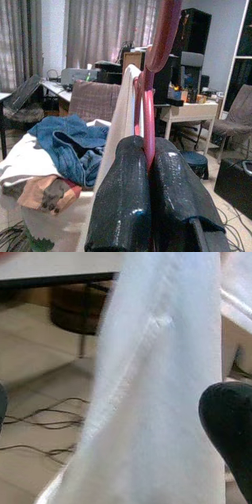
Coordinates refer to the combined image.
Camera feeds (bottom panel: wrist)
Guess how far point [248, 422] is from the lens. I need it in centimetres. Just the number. 8.7
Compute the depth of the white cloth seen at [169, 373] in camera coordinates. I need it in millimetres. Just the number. 144
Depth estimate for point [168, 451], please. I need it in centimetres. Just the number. 15.1
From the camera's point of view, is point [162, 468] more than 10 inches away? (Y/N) N
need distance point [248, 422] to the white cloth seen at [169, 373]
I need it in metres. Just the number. 0.060
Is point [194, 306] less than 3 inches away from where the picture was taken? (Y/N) N
